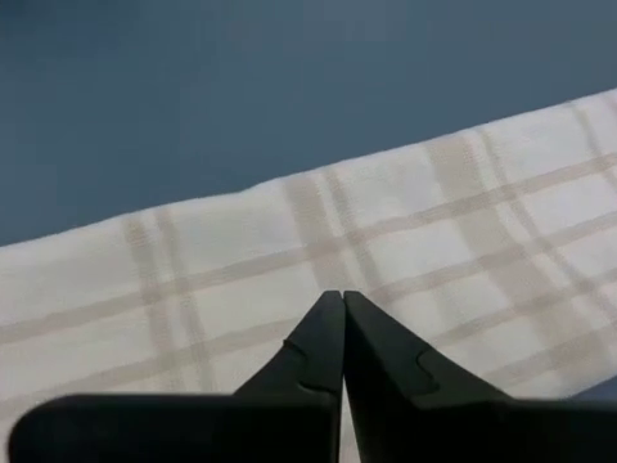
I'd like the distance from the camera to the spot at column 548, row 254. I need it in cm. 16.8 cm.
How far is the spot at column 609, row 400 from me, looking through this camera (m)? 0.145 m.
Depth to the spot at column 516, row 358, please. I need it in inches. 5.8 in.
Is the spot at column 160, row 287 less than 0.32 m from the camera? Yes.
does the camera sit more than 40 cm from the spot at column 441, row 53 No.
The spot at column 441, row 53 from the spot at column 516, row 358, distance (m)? 0.171 m.
